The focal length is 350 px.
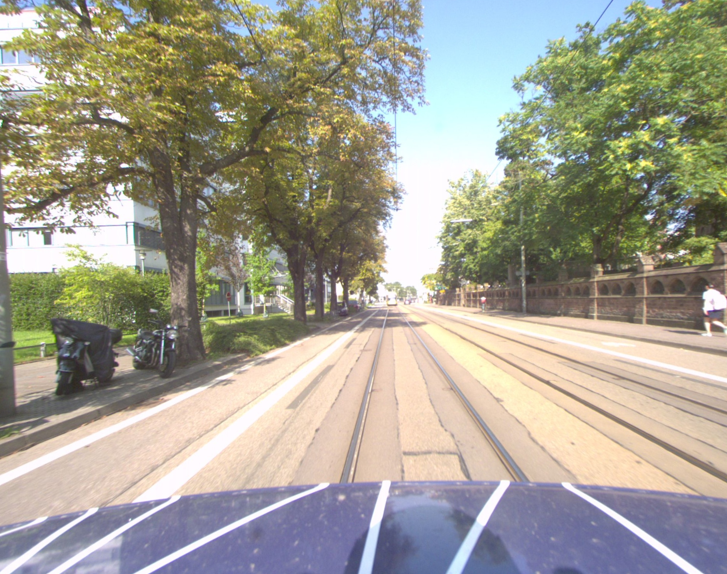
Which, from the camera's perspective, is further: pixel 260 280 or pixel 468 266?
pixel 468 266

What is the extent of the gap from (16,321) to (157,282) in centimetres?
756

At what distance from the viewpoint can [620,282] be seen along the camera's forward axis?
1543 centimetres

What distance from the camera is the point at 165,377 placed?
325 inches

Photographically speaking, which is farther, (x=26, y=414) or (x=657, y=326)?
(x=657, y=326)

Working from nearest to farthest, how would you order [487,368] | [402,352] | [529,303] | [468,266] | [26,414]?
[26,414] < [487,368] < [402,352] < [529,303] < [468,266]

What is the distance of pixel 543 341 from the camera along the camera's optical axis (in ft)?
39.0

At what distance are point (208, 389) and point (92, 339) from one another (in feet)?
7.12

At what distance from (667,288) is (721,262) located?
2.42 m

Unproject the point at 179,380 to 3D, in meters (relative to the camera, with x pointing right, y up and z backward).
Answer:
(-4.03, -2.08, -7.97)

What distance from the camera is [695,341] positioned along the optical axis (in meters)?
9.96

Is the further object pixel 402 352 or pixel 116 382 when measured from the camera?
pixel 402 352

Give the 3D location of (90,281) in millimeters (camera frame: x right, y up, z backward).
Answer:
(-11260, 173, -15477)

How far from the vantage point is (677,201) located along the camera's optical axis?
18.7 metres

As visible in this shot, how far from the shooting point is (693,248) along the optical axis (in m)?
17.9

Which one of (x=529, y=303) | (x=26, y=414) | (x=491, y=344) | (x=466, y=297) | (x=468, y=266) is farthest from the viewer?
(x=468, y=266)

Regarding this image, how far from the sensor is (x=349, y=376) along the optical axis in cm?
759

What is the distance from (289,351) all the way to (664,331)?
44.9ft

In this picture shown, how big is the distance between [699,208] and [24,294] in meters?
38.5

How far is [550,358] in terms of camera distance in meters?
8.63

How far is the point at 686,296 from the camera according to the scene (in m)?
11.8

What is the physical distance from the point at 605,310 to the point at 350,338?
1268 centimetres

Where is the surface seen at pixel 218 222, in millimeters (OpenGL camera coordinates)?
(-4766, 2098, -12208)
